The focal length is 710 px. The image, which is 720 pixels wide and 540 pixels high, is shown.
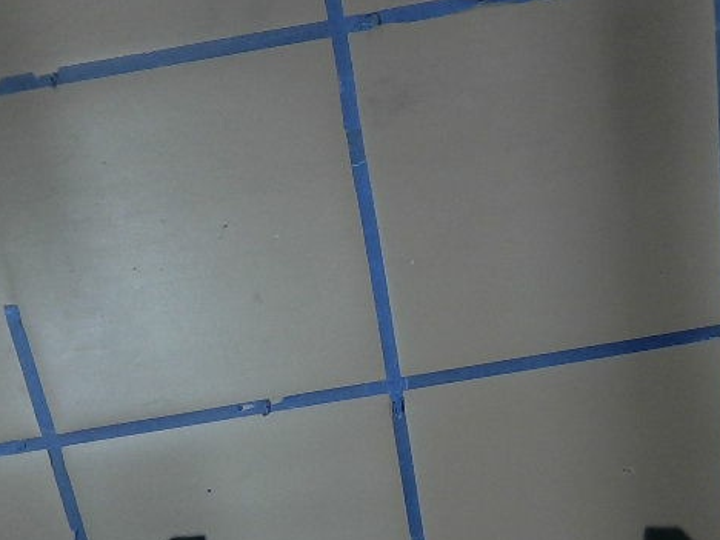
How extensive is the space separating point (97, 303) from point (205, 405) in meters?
0.101

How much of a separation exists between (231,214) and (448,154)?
0.147 metres

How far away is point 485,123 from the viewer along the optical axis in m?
0.458

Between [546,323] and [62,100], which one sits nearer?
[62,100]

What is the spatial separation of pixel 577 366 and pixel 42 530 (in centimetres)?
40.7

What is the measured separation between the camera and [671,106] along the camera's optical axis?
45.7cm

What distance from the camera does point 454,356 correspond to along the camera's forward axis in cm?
49.5

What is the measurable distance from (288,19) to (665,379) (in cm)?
35.4

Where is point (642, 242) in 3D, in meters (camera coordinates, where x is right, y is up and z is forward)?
(0.191, 0.019, 0.477)

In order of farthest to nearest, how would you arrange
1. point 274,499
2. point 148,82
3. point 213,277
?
point 274,499, point 213,277, point 148,82

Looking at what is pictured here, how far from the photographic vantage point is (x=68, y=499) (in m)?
0.518

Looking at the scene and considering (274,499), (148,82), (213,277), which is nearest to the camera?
(148,82)

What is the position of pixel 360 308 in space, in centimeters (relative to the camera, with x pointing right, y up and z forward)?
(0.1, -2.6, 48.6)

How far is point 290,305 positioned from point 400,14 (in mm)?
200

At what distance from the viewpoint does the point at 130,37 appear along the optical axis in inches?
17.48

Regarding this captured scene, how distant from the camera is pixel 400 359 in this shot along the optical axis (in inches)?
19.49

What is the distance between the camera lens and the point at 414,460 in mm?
513

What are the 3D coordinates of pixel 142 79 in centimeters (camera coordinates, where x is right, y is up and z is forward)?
(-13.6, 11.9, 45.0)

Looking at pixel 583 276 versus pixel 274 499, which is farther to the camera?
pixel 274 499

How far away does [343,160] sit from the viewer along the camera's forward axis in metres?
0.463

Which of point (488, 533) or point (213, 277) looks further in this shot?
point (488, 533)

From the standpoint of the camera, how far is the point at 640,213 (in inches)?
18.61

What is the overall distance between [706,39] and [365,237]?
0.250 metres
